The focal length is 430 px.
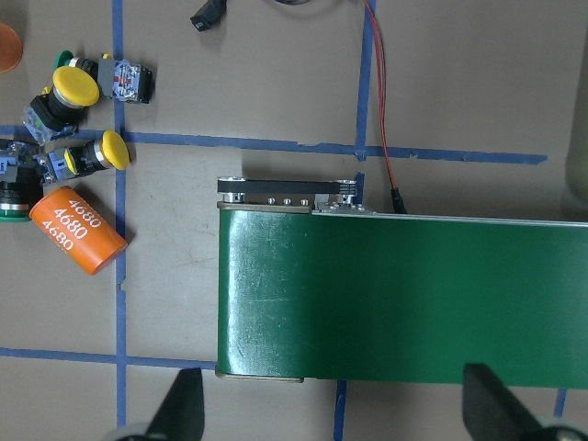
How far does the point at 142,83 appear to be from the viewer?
1.296 feet

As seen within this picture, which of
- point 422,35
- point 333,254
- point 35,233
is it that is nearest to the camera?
point 333,254

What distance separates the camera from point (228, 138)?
0.420m

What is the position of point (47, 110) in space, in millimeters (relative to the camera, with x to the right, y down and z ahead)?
(-224, -101, 383)

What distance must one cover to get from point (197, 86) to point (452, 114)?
24.9cm

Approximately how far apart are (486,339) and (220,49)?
36.1cm

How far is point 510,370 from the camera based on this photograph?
1.245 feet

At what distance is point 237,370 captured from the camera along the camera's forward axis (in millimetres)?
379

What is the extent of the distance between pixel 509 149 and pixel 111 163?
15.16 inches

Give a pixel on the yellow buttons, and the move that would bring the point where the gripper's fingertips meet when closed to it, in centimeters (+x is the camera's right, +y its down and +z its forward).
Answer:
[73,84], offset (-20.4, -17.6, 20.6)

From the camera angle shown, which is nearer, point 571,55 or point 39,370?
point 571,55

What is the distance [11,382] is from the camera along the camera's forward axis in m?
0.465

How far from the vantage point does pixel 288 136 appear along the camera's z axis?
419 millimetres

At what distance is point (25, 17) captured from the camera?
0.407m

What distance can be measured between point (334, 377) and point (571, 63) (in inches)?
14.57

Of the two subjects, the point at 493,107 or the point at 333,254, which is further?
the point at 493,107

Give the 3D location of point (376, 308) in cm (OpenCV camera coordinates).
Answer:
(6.9, 7.5, 37.1)

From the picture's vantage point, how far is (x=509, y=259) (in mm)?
364
